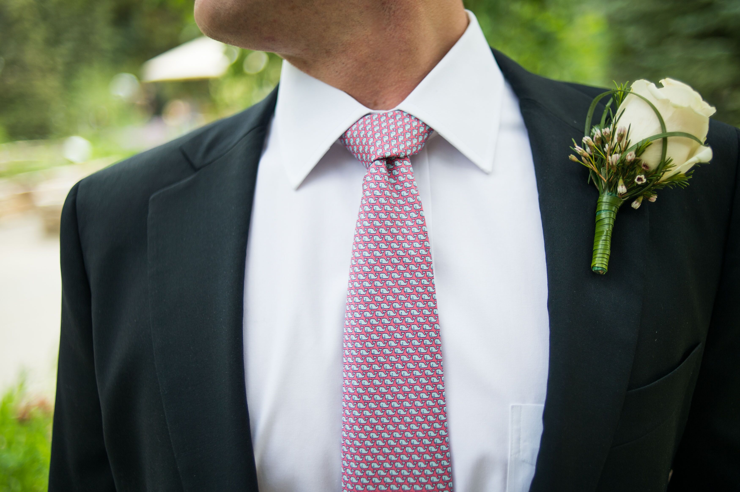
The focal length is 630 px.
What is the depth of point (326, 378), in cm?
36.9
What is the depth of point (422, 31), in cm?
42.1
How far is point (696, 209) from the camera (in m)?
0.39
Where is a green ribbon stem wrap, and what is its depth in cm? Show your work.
Location: (604, 230)
Edge pixels: (598, 272), (610, 193)
Size in the image = √((610 - 598)² + (272 - 193)²) = 80 px
True size ≈ 4.6 cm
Distance from the camera = focal length · true size / size in the image = 630 · 4.6 / 80 = 36.2 cm
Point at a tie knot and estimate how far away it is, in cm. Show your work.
Location: (385, 136)
Edge pixels: (342, 142), (430, 130)
Size in the image = √((430 - 342)² + (142 - 130)²) = 89 px
True size ≈ 5.7 cm
Distance from the camera = focal length · true size / size in the image = 630 · 5.7 / 89 = 40.3 cm
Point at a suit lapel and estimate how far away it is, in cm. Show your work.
Location: (577, 292)
Edge pixels: (559, 83), (595, 487)
Size in the image = √((595 - 559)² + (487 - 83)²) = 406 px
True size ≈ 22.9 cm
Distance from the camera = focal length · true size / size in the image = 630 · 22.9 / 406 = 35.5 cm
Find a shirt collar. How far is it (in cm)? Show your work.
Location: (430, 102)
Edge pixels: (272, 128), (503, 86)
Size in the image = √((503 - 272)² + (128 - 86)²) = 235 px
True size ≈ 15.5 cm
Distance from the camera = focal length · true size / size in the image = 630 · 15.5 / 235 = 41.6 cm
